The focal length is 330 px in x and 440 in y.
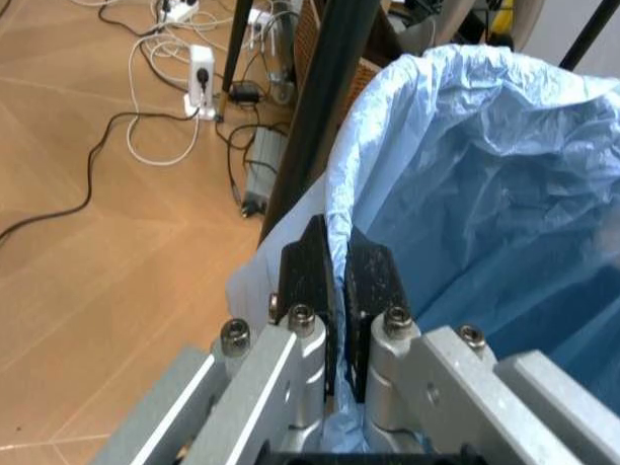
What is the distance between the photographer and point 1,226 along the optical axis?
0.69 metres

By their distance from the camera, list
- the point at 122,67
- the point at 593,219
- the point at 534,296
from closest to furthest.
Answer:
the point at 593,219 → the point at 534,296 → the point at 122,67

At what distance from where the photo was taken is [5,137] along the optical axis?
809mm

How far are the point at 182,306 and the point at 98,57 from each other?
805 mm

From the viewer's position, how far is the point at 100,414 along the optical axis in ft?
1.86

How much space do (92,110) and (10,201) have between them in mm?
318

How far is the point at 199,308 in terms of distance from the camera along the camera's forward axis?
2.401 feet

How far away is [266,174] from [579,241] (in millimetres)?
843

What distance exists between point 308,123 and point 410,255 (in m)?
0.18

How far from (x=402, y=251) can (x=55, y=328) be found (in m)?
0.70

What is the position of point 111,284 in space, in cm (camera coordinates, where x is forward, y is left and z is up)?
(69.7, 42.9, -8.4)

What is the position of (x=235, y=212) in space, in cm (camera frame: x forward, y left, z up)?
(91.7, 20.8, 4.3)

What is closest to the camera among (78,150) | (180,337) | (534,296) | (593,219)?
(593,219)

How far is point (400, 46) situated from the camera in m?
1.19

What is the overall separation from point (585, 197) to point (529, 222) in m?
0.03

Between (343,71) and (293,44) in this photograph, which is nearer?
(343,71)

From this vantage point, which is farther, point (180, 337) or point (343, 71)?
point (180, 337)

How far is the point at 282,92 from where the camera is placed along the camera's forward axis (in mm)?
1253

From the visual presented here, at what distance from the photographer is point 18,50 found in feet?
3.25

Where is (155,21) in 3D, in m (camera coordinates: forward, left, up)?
(1.323, 0.632, 0.648)

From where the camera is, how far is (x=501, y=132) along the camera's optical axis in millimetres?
163

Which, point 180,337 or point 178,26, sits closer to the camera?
point 180,337

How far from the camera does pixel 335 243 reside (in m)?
0.10
